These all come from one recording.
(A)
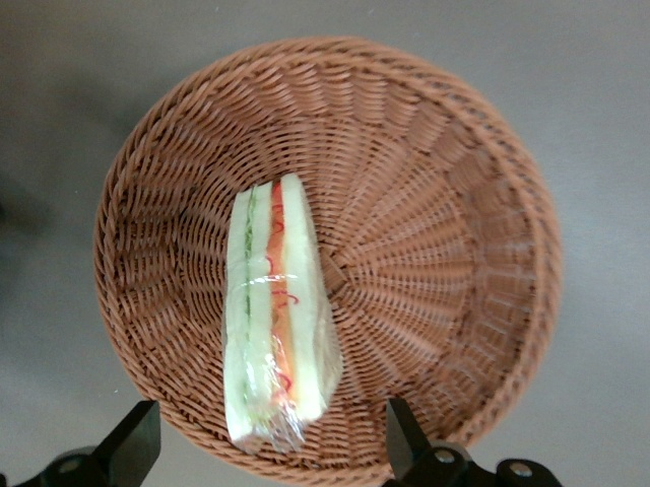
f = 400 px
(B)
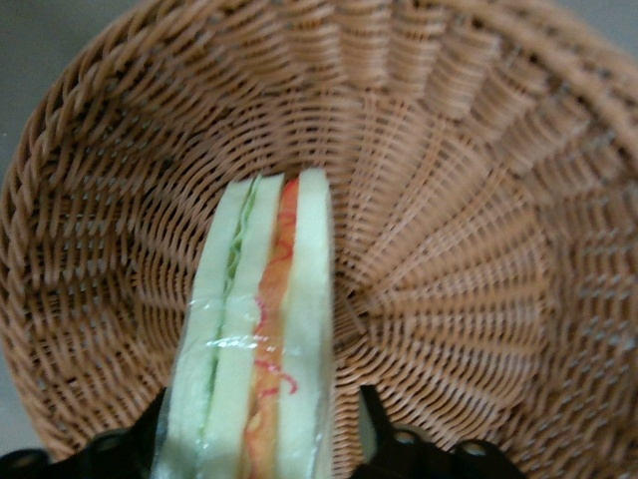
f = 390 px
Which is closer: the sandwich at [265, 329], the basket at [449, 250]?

sandwich

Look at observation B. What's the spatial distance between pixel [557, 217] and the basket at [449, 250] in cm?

4.8

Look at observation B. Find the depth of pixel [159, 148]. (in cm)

18.4

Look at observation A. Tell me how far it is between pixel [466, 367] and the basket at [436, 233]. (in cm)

9.8

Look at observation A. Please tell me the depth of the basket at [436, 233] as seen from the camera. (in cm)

27.4

